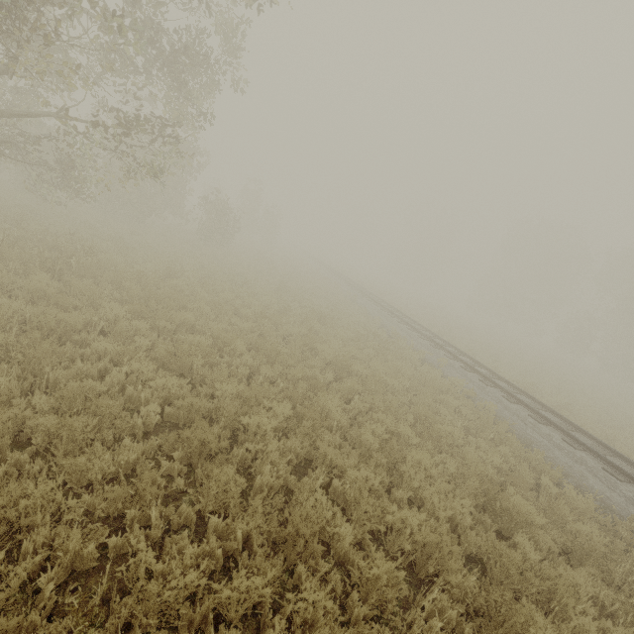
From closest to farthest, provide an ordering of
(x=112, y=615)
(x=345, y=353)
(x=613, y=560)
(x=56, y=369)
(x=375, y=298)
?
(x=112, y=615) < (x=56, y=369) < (x=613, y=560) < (x=345, y=353) < (x=375, y=298)

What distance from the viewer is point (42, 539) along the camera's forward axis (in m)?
3.00

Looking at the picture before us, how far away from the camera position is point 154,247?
16672mm

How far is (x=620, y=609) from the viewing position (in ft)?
16.2

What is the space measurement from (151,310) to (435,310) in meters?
34.6

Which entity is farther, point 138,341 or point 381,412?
point 381,412

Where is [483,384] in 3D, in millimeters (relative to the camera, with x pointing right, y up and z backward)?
(6829, -2776, -12969)

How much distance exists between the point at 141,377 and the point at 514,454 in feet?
29.8

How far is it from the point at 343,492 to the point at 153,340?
17.8 feet

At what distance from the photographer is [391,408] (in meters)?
8.24

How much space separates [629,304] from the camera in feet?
103

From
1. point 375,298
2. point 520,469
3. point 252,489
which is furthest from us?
point 375,298

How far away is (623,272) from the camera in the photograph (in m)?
34.3

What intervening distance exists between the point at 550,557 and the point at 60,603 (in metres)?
6.73

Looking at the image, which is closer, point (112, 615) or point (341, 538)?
point (112, 615)

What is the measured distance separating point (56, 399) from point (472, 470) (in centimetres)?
732

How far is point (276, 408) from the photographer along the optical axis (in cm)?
617

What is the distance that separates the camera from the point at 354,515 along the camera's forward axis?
4.45 m

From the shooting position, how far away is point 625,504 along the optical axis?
7.69 metres

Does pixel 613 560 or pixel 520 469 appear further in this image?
pixel 520 469
